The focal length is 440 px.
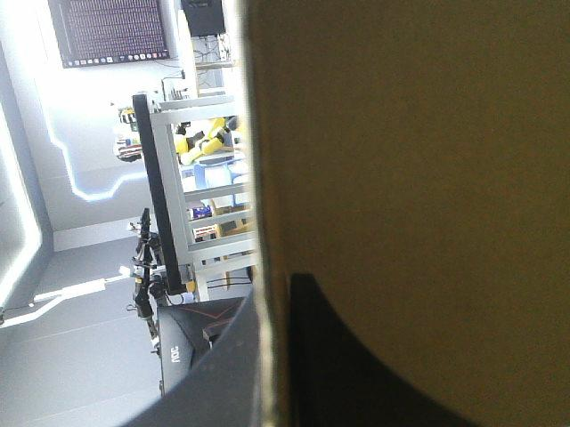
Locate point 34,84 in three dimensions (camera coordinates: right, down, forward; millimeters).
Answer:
(-2060, -892, 3712)

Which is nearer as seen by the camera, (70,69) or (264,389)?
(264,389)

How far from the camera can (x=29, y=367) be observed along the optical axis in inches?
110.11

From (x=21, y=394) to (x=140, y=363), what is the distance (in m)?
0.676

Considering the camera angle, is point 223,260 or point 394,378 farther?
point 223,260

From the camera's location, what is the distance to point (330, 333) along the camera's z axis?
86mm

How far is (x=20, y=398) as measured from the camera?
2.599 metres

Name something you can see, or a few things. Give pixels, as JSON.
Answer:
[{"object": "board", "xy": [401, 133]}]

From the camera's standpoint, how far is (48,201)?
13.184 feet

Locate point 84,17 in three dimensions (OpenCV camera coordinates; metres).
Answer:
(-1.627, -1.443, 3.674)

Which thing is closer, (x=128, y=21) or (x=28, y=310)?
(x=28, y=310)

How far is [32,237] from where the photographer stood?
3796 millimetres

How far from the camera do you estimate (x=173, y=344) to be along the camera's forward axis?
1.399m

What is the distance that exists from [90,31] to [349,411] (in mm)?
4215

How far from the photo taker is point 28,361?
2.841m

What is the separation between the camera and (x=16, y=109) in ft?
12.123

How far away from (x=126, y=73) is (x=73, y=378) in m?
2.462

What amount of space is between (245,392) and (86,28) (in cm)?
421.0
